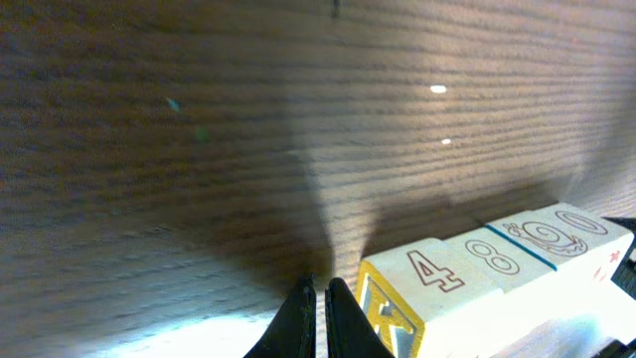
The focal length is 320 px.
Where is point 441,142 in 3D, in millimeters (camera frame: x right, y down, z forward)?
(37, -11, 100)

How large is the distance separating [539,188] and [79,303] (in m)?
0.171

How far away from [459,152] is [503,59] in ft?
0.101

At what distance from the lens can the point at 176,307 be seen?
7.7 centimetres

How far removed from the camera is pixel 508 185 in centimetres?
13.1

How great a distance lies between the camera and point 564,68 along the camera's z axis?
11.7 centimetres

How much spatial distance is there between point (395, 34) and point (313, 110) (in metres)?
0.027

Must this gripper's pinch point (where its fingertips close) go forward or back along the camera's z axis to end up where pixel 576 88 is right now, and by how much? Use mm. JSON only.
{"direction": "forward", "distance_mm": 31}

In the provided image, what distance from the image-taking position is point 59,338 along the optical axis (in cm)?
6.6

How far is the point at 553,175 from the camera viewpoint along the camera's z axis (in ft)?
0.486

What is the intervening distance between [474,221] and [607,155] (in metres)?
0.105

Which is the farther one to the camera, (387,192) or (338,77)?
(387,192)

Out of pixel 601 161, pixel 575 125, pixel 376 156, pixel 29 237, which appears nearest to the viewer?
pixel 29 237

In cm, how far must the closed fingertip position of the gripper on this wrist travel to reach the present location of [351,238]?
1.9

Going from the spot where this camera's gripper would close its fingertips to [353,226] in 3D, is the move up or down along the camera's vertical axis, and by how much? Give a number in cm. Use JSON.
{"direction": "up", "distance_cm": 2.0}

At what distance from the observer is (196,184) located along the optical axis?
0.220 feet

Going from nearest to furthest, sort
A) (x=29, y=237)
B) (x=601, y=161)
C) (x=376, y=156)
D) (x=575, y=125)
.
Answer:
(x=29, y=237) → (x=376, y=156) → (x=575, y=125) → (x=601, y=161)

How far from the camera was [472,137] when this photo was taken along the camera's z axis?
0.349 feet

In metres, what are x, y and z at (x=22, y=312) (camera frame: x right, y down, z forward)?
(-0.057, 0.025, 0.061)

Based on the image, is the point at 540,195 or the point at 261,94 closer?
the point at 261,94

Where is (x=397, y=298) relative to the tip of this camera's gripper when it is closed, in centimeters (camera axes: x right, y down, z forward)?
(2.2, -0.1, -0.6)

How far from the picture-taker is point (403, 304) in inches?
3.43

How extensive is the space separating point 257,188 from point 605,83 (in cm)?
15.6

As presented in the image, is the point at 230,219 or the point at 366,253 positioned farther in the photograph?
the point at 366,253

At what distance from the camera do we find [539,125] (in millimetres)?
124

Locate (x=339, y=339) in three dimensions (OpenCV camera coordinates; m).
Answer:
(0.004, 0.031, 0.062)

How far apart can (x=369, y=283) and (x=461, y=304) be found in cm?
2.7
